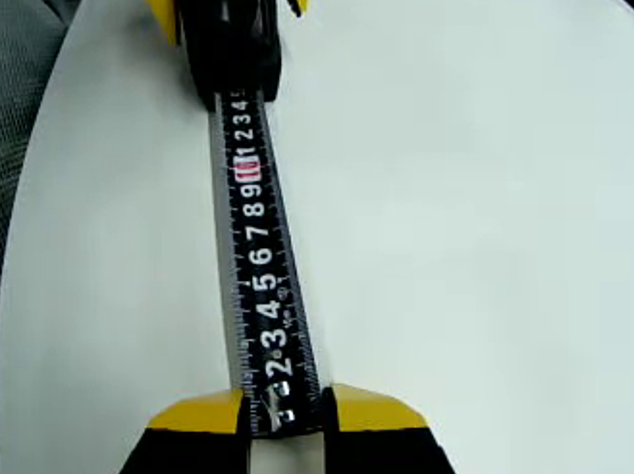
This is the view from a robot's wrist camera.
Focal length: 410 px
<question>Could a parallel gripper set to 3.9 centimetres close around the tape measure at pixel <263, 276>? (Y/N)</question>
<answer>Y</answer>
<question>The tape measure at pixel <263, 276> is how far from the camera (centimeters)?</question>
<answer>The camera is 14.1 centimetres from the tape measure at pixel <263, 276>.</answer>
